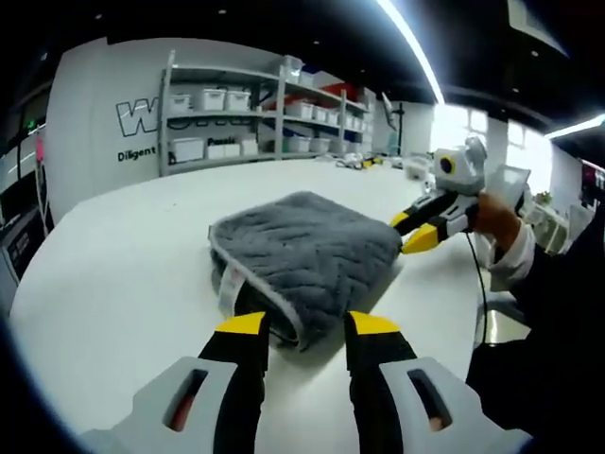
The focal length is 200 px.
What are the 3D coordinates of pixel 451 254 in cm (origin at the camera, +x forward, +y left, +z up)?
(27.2, -24.6, -4.9)

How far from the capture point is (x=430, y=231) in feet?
0.69

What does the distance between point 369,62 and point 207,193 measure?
14.883 ft

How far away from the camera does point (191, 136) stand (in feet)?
7.65

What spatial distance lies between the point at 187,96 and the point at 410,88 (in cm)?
508.3

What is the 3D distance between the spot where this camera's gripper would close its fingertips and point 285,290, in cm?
1.5

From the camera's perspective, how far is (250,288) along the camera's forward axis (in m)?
0.16

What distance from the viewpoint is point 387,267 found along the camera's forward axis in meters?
0.20

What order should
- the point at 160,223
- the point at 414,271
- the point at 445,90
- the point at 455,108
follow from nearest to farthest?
the point at 414,271 < the point at 160,223 < the point at 445,90 < the point at 455,108

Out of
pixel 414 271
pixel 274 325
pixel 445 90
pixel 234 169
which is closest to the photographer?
pixel 274 325

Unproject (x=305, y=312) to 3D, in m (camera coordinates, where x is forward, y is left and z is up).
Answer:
(0.124, 0.000, -0.057)

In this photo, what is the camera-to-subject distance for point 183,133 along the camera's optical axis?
7.323ft

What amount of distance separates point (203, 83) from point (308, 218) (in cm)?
309.4

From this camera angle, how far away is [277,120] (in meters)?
2.51

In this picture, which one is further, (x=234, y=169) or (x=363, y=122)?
(x=363, y=122)

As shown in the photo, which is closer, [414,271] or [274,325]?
[274,325]

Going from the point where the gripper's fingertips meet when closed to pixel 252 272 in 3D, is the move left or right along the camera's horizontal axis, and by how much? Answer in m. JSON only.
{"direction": "left", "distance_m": 0.039}

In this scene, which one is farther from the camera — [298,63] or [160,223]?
[298,63]

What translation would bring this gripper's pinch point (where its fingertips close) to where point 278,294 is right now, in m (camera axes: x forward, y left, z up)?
(0.004, 0.016, 0.004)

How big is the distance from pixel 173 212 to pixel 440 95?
5.57 meters

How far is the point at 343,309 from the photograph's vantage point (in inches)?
5.71

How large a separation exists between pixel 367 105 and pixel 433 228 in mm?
5306

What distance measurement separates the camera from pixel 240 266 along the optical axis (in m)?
0.16

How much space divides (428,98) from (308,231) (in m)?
6.31

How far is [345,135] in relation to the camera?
14.819 feet

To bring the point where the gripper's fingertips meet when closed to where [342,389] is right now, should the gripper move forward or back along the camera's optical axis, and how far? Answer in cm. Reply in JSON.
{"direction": "back", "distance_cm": 2.1}

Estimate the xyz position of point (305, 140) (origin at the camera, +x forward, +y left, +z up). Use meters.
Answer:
(3.249, 0.008, 1.474)
